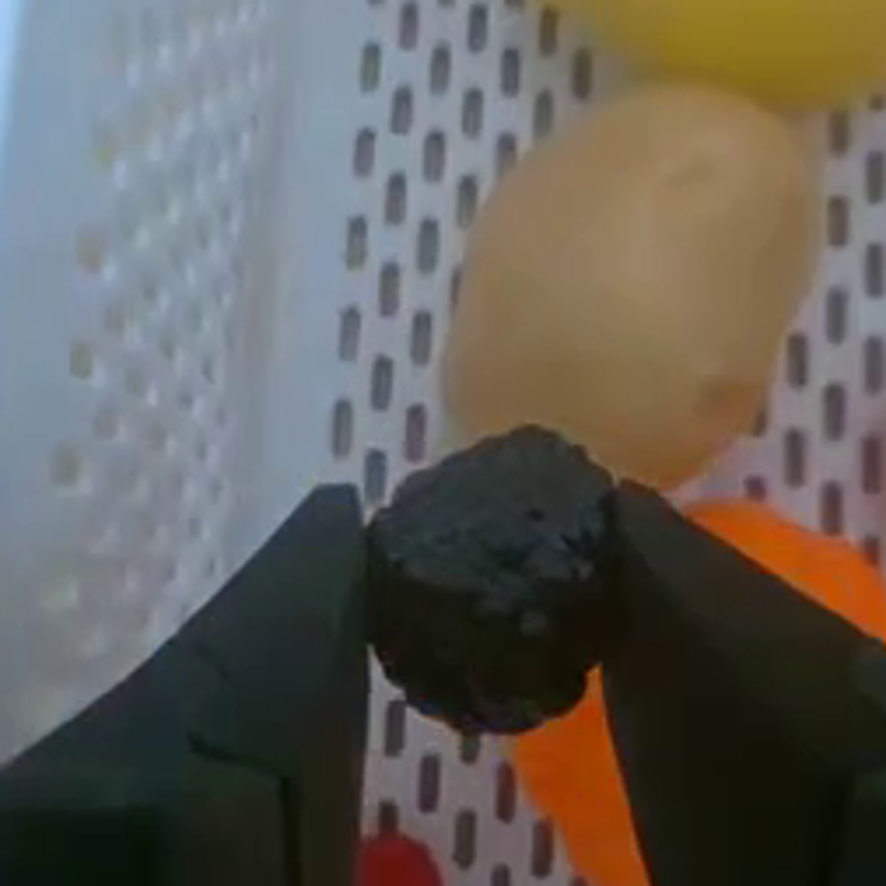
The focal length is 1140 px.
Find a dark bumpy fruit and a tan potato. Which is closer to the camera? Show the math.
Dark bumpy fruit: pixel (495, 611), depth ~ 9.1 cm
Tan potato: pixel (642, 250), depth ~ 13.9 cm
Depths: 9.1 < 13.9
Closer: dark bumpy fruit
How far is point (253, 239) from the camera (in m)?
0.18
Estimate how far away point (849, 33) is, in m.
0.15
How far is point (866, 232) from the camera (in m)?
0.17
